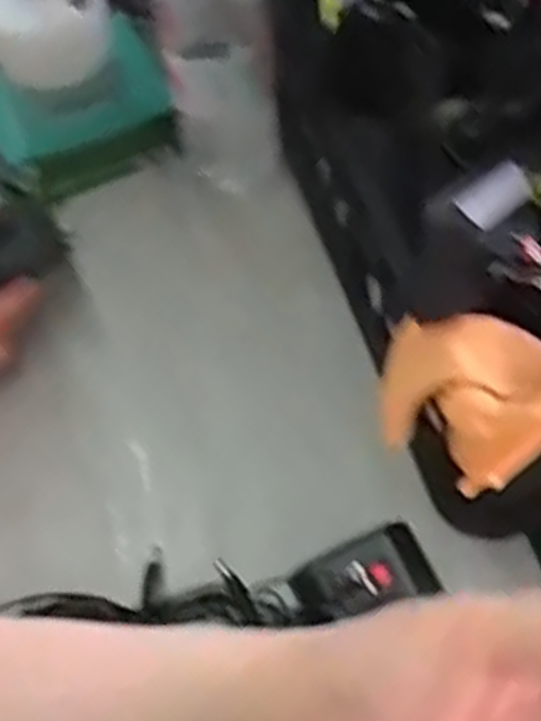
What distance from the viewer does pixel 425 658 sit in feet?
0.798

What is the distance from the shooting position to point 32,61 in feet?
2.368

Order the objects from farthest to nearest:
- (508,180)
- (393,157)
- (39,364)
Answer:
(39,364), (393,157), (508,180)

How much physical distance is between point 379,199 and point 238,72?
0.392 ft

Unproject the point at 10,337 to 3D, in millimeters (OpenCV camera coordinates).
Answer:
(-163, -14, 666)

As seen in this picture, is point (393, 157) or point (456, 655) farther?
point (393, 157)

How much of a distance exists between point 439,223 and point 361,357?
0.184m

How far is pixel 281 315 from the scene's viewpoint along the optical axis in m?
0.659

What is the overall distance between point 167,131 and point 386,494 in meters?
0.309

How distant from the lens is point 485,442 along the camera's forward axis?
0.491m

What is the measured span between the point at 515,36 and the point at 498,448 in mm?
227

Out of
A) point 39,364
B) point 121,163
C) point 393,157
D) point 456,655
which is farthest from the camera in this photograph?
point 121,163

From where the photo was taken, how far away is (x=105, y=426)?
2.129ft

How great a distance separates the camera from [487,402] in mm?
497

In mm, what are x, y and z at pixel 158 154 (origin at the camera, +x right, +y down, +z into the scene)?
(-80, -147, 775)

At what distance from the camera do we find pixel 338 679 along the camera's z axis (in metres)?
0.247

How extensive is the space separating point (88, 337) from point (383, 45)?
0.250 meters

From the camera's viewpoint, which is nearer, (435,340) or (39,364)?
(435,340)

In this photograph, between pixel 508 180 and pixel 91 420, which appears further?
pixel 91 420

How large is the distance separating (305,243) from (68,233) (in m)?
0.167

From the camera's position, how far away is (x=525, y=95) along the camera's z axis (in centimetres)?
57.4

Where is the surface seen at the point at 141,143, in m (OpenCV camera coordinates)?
(-0.090, -0.151, 0.756)

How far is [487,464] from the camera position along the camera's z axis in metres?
0.491
